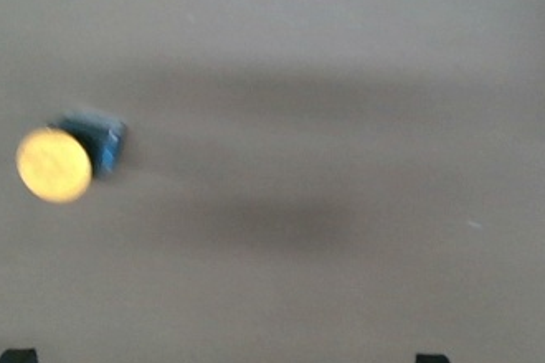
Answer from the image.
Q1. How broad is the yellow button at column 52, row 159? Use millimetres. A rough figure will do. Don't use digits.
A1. forty-three millimetres

